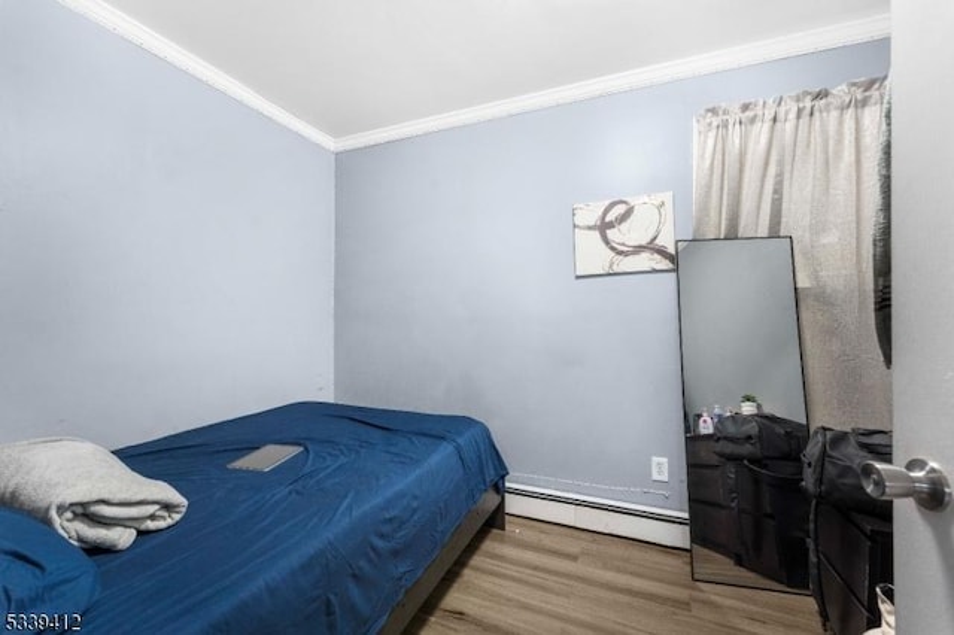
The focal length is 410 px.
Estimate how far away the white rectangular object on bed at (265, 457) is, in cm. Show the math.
Edge pixels: (228, 467), (303, 447)
True size ~ 32.3 cm
Size in pixels = sqrt((303 - 228)**2 + (467 - 447)**2) = 78 px
Distance from the camera = focal length * true size / size in pixels = 410 * 32.3 / 78 = 169.8 cm
